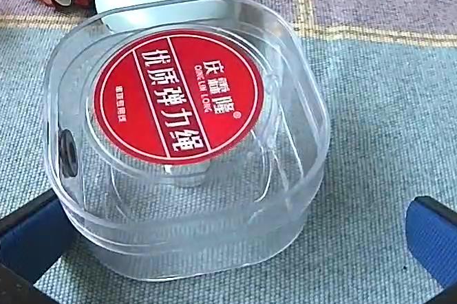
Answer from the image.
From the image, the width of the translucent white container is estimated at 7.0 cm.
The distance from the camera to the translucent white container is 12.3 cm.
